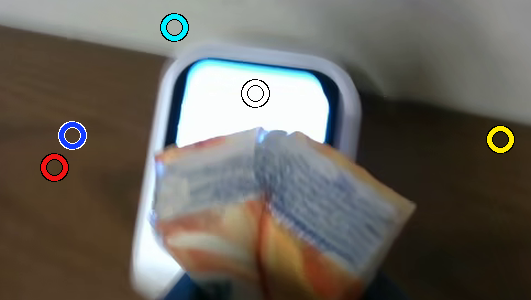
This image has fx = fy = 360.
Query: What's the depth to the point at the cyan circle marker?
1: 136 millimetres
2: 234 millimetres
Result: 2
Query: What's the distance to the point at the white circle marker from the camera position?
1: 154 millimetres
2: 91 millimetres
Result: 1
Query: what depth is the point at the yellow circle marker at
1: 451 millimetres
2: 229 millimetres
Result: 2
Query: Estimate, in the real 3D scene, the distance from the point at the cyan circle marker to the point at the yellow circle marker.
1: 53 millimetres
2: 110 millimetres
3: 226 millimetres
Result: 3
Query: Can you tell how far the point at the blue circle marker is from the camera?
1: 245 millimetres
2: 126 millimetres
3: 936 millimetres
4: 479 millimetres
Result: 1
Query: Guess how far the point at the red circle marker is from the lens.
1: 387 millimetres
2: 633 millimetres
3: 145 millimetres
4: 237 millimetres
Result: 4
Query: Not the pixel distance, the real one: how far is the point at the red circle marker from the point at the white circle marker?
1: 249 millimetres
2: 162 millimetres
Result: 2
